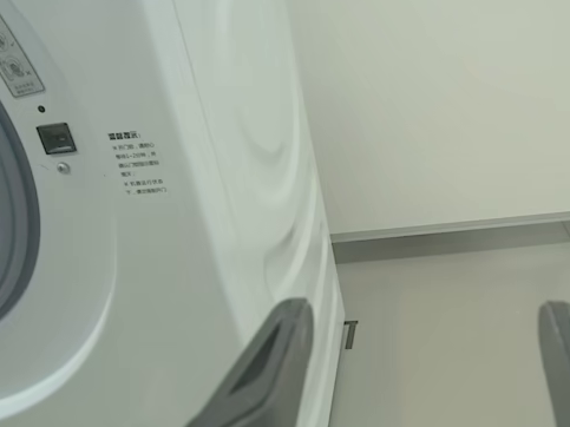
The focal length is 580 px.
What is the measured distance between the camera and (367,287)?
1.104 m

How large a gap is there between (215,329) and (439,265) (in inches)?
28.78

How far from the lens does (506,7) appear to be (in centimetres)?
93.7

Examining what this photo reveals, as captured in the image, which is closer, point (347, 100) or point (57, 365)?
point (57, 365)

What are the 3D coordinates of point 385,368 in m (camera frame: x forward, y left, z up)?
(0.876, -0.150, -0.241)

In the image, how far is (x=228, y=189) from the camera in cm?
50.5

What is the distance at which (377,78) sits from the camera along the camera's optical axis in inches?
39.59

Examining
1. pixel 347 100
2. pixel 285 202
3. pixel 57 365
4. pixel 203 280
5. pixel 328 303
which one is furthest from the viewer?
pixel 347 100

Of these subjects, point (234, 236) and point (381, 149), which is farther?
point (381, 149)

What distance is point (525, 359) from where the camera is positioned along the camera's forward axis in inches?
32.56

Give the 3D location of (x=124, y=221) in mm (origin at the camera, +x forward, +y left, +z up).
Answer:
(463, 119, -6)

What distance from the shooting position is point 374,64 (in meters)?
0.996

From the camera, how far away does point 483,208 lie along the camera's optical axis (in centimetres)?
107.9

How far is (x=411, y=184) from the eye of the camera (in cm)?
107.3

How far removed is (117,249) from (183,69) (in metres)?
0.146

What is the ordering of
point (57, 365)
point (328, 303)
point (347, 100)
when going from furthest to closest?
point (347, 100) → point (328, 303) → point (57, 365)

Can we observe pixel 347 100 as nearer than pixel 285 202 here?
No

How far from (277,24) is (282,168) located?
18.2 centimetres

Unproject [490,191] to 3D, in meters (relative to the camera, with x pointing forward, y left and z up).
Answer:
(1.064, -0.384, 0.045)

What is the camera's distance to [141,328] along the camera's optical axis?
0.503 metres

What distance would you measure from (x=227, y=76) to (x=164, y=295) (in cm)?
20.0

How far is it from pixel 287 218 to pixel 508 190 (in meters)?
0.564

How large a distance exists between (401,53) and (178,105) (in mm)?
648
